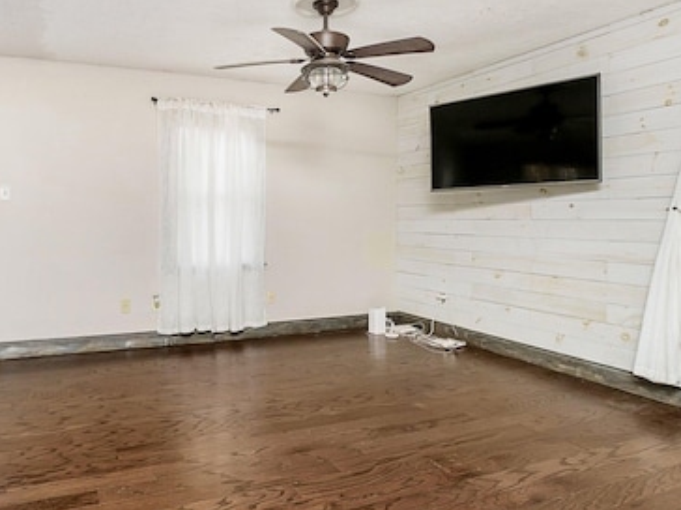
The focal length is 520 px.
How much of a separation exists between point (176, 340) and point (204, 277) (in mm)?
656

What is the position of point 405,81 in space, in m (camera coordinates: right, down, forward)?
(0.42, -1.19, 3.56)

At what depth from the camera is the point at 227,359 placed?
4.48 m

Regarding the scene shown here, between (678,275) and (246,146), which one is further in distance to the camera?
(246,146)

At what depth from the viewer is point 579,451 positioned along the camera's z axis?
120 inches

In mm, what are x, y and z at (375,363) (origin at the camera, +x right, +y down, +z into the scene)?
(252, 892, 4557)

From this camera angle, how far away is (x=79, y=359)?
430 cm

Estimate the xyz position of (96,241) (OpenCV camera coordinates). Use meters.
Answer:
(-2.23, -0.12, 4.49)

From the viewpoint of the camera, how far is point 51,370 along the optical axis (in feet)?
13.0

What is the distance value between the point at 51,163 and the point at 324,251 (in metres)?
2.84

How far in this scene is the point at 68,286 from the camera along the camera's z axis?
14.4 feet

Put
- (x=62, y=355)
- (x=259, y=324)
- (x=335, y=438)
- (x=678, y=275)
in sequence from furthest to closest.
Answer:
1. (x=259, y=324)
2. (x=62, y=355)
3. (x=678, y=275)
4. (x=335, y=438)

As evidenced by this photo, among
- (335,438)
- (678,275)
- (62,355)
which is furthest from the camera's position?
(62,355)

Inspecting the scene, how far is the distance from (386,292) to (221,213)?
7.09 ft

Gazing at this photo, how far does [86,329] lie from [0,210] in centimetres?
129

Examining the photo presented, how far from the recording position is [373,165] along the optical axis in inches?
232

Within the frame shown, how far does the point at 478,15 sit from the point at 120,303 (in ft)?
12.4

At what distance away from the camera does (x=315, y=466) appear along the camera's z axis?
268cm

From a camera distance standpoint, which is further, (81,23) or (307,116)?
(307,116)

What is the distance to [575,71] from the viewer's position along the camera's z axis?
4.24m

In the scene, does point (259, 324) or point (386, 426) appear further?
point (259, 324)

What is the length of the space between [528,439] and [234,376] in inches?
79.8

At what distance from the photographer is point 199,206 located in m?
4.84
